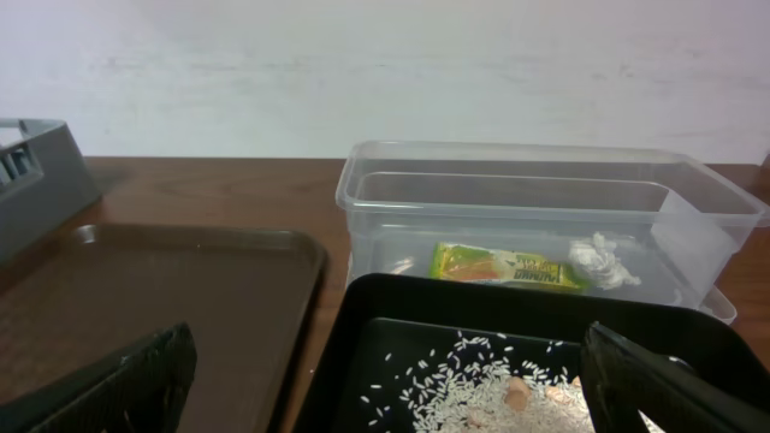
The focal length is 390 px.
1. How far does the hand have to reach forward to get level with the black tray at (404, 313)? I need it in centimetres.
Roughly 18.7 cm
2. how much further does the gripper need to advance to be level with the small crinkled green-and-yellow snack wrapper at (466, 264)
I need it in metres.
Roughly 0.205 m
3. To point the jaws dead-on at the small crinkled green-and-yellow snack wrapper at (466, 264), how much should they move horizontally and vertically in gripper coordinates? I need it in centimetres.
6.9 cm right, then 10.0 cm down
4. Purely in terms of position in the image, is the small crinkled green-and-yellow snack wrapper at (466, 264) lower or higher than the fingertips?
Higher
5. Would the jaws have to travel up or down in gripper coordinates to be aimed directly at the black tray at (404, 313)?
Down
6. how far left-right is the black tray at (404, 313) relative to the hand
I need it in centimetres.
1.8 cm right
